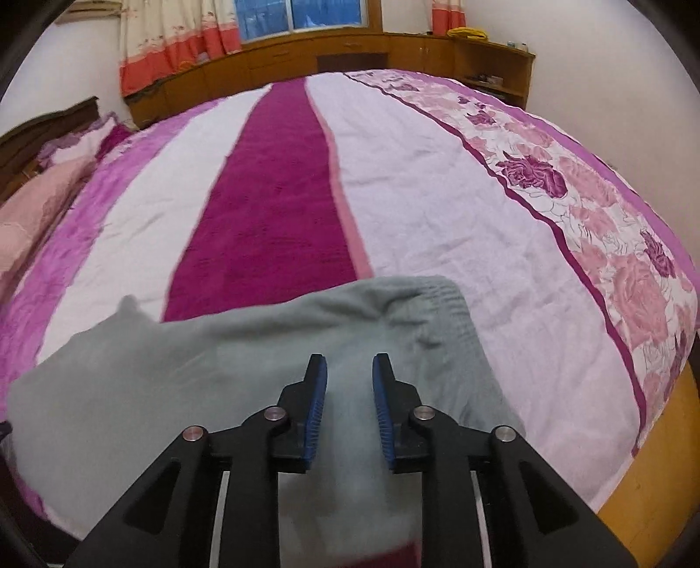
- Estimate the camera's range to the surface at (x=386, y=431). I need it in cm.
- The surface at (x=386, y=431) sits about 7.8 cm away.
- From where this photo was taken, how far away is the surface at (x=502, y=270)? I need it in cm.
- About 18.6 cm from the camera.
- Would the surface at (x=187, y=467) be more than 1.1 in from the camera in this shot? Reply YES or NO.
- YES.
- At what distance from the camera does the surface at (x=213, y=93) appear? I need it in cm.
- It's 149.5 cm away.
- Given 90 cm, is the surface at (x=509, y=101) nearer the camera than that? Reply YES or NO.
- NO.
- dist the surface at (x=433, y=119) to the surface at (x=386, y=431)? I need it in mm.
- About 501 mm apart.
